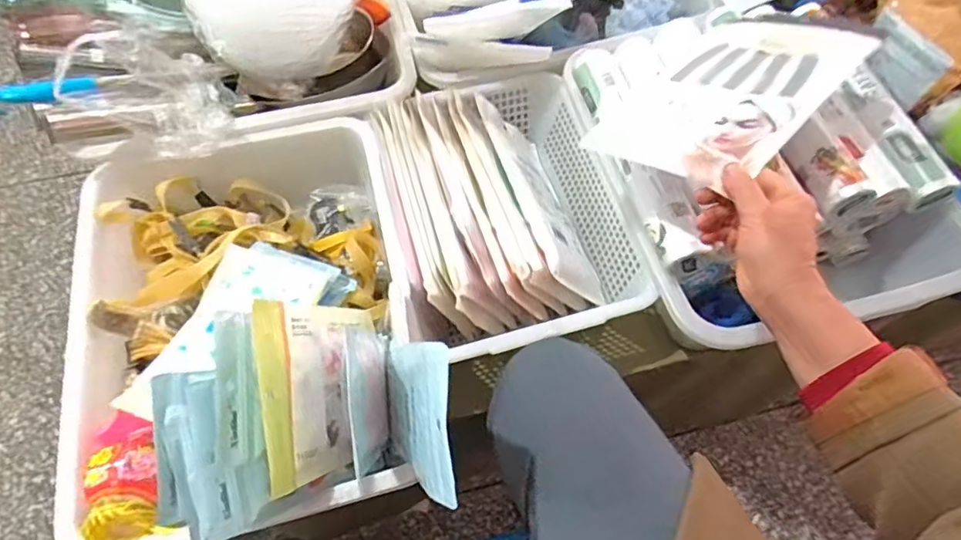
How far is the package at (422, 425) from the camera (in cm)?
46.0
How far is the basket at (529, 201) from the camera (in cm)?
71.1
